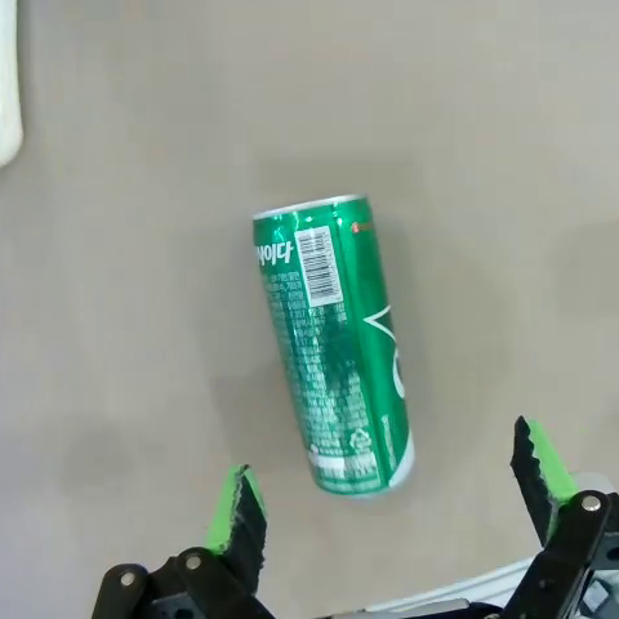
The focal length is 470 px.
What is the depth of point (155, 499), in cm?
24.9
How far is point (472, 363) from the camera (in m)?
0.250
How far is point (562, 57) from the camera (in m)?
0.219
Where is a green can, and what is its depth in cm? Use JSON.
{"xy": [319, 257], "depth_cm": 17.9}
